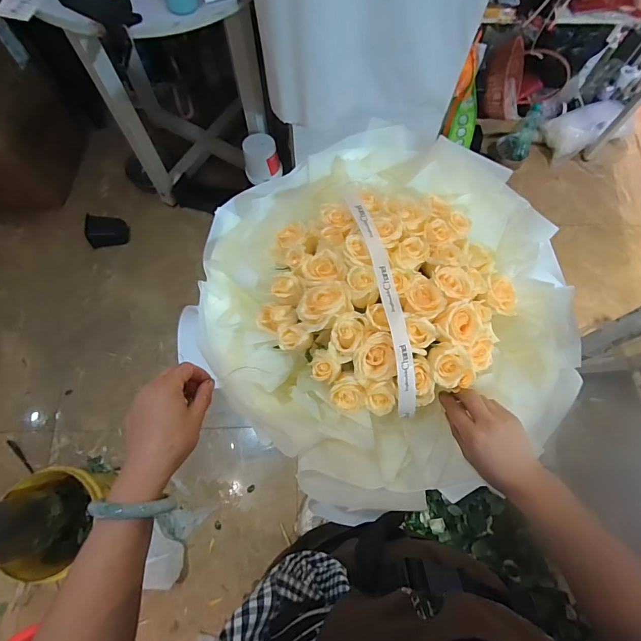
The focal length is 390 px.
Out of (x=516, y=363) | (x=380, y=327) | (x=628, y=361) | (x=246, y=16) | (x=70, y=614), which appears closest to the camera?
(x=70, y=614)

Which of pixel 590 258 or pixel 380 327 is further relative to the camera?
pixel 590 258

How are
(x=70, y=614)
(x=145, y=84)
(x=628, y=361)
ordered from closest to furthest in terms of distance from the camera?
(x=70, y=614), (x=628, y=361), (x=145, y=84)

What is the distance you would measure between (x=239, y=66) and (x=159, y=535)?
1.334m

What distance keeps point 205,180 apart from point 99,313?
2.148 feet

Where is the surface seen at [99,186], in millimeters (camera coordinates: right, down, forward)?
(-823, -498, 1518)

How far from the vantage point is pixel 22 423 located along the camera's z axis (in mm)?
1249

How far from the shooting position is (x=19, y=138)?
4.445 ft

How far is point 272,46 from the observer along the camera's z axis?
92.1cm

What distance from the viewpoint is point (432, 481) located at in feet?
1.410

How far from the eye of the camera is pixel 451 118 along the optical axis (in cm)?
130.2

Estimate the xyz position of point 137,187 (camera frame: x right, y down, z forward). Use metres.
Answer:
(-0.679, -0.493, 1.508)

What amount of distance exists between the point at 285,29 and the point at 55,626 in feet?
3.392

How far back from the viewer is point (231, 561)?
3.701 feet

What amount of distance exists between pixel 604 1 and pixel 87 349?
191.7cm

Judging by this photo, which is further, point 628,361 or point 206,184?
point 206,184

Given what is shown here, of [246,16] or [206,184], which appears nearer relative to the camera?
[246,16]

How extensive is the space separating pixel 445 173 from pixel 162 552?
117.3cm

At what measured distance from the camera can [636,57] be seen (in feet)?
5.153

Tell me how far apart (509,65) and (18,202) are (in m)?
1.822

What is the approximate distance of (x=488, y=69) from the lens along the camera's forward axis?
1.442m

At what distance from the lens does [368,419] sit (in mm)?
433

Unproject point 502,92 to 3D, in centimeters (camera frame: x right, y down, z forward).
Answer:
(67.8, -84.0, 145.0)
